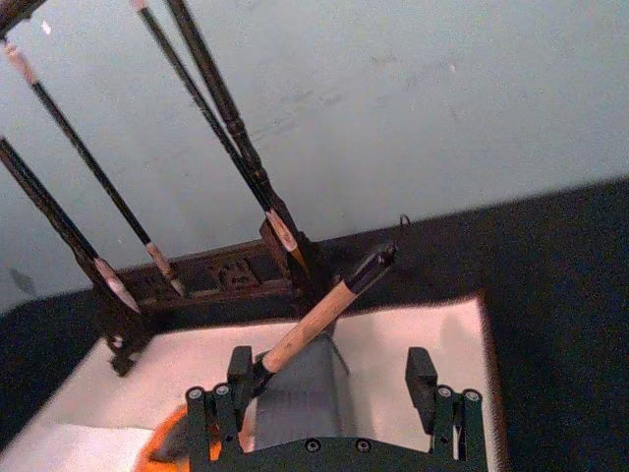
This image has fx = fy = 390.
### Can you measure point (x=355, y=381) to the brush at pixel (x=314, y=319)?
Point (x=355, y=381) and the brush at pixel (x=314, y=319) sit about 10.1 centimeters from each other.

### What's the distance to point (x=456, y=255) from the camera position?
Point (x=456, y=255) appears at a camera distance of 37.6 centimeters.

### Let me know the depth of the brush at pixel (x=314, y=319).
The range from the camera to the brush at pixel (x=314, y=319) is 23.7 centimeters.

### What is the distance between the camera and point (x=276, y=401)?
Measured from the camera, point (x=276, y=401) is 26.3 centimeters away.

### What is the Euclidean distance between point (x=371, y=77) and point (x=534, y=335)?
From point (x=371, y=77) to point (x=534, y=335) it is 27.4 centimeters.

### How far is point (x=276, y=401) located from point (x=17, y=386)?
Point (x=17, y=386) lies at a distance from point (x=276, y=401) of about 47.7 centimeters.

### what depth is point (x=17, y=386) at
From where the picture was taken, point (x=17, y=386) is about 53.1 centimeters away.

### What's the range from the camera to point (x=371, y=77)?
The distance from the camera to point (x=371, y=77) is 38.5 centimeters.

